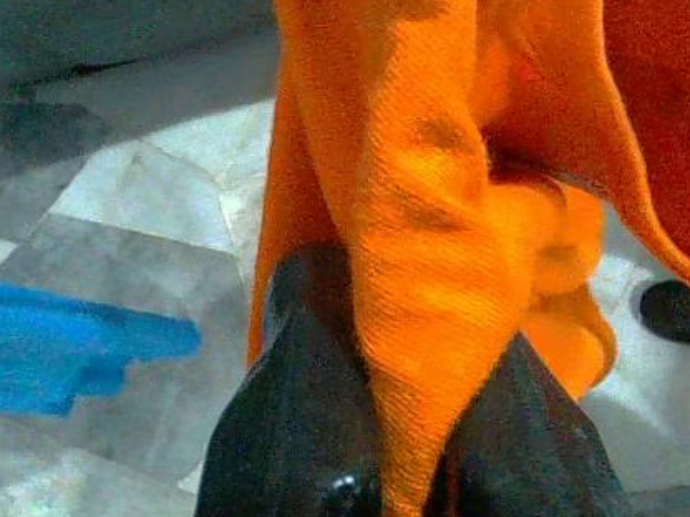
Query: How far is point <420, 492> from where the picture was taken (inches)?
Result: 2.5
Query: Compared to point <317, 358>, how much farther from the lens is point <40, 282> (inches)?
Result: 33.7
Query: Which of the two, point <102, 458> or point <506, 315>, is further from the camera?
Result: point <102, 458>
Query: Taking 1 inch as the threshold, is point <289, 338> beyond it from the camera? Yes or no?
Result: Yes.
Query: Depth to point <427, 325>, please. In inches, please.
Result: 2.5
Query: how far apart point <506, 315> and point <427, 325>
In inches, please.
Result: 0.4
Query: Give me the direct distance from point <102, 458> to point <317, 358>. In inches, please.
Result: 33.7
